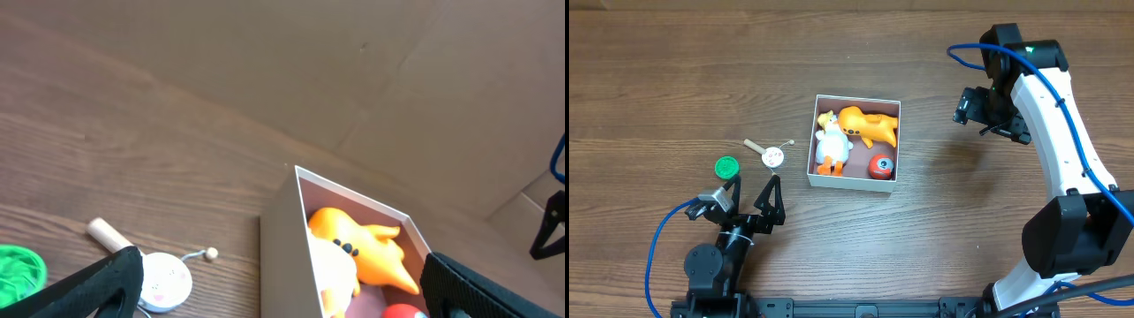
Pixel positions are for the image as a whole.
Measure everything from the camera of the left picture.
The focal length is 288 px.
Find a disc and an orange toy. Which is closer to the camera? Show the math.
Disc: pixel (18, 268), depth ≈ 18.2 cm
Orange toy: pixel (362, 252), depth ≈ 34.0 cm
Depths: 18.2 < 34.0
Answer: disc
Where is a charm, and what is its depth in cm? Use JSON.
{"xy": [166, 282], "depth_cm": 23.8}
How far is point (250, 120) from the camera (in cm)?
61.2
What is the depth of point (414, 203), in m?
0.744
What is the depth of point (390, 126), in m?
0.701
